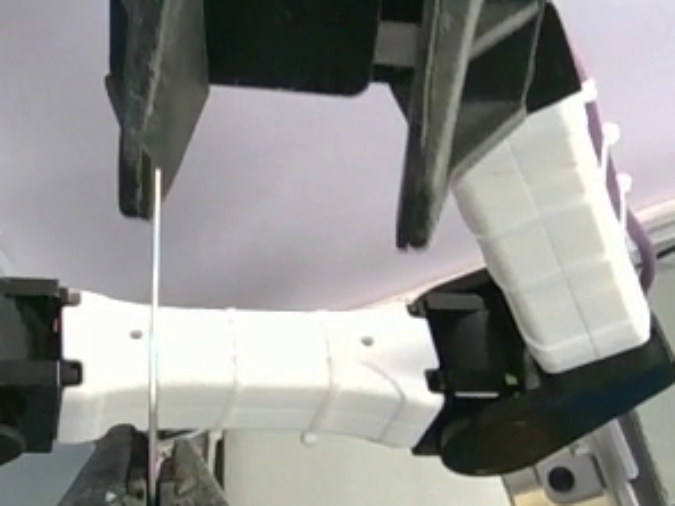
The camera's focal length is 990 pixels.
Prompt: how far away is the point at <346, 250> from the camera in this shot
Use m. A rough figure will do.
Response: 0.80 m.

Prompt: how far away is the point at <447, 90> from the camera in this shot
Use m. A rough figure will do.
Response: 0.17 m.

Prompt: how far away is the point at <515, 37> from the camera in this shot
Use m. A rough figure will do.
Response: 0.21 m.

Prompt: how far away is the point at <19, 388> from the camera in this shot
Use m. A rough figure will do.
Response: 0.45 m.

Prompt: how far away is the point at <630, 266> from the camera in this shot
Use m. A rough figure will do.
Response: 0.46 m.

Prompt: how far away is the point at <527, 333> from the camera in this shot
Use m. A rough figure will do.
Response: 0.48 m.

